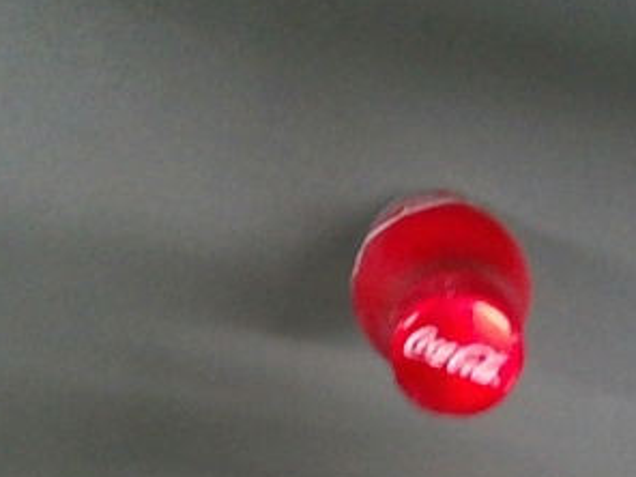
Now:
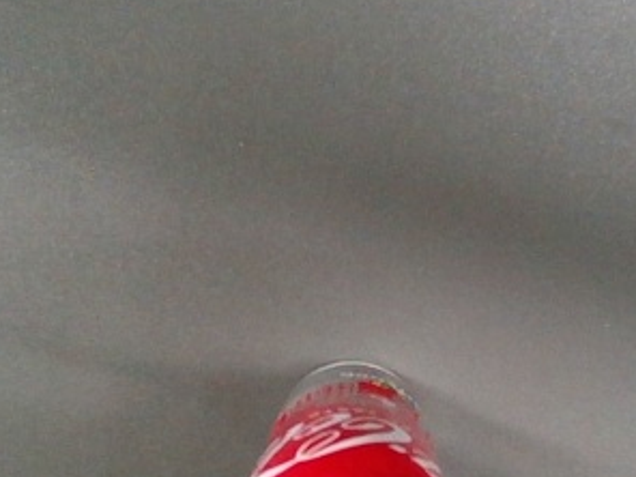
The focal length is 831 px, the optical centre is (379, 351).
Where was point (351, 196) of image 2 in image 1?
[419, 45]
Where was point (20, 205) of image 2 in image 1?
[143, 72]
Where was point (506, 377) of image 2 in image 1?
[557, 193]
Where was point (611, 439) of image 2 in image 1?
out of view
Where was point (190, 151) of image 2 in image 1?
[282, 15]
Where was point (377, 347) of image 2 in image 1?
[447, 174]
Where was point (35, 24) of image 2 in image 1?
out of view
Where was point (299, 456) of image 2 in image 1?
[417, 212]
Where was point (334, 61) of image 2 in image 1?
out of view
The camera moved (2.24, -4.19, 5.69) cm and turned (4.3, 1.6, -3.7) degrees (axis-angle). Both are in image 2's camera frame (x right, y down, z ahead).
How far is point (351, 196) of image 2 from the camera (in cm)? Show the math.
Match in image 1: (419, 45)
Lens distortion: small
With the camera's turn undone = (419, 45) rotated by (-4.3, -1.6, 3.7) degrees = (412, 117)
Shift in y = 117 - 196 = -79 px
Pixels from centre = 117 - 351 = -234 px
Depth = (focal length * move down - pixels from centre * move ahead) / shift = (831 * (-4.19) - (-234) * 5.69) / (-79) = (-3481.89 - (-1331.46)) / (-79) = -2150.43 / (-79) = 27.2 cm
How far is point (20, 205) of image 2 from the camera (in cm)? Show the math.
Match in image 1: (143, 72)
Lens distortion: small
With the camera's turn undone = (143, 72) rotated by (-4.3, -1.6, 3.7) degrees = (140, 123)
Shift in x = 140 - 20 = 120 px
Pixels from centre = 140 - 379 = -239 px
Depth = (focal length * move right - pixels from centre * move ahead) / shift = (831 * 2.24 - (-239) * 5.69) / 120 = (1861.44 - (-1359.91)) / 120 = 3221.35 / 120 = 26.8 cm
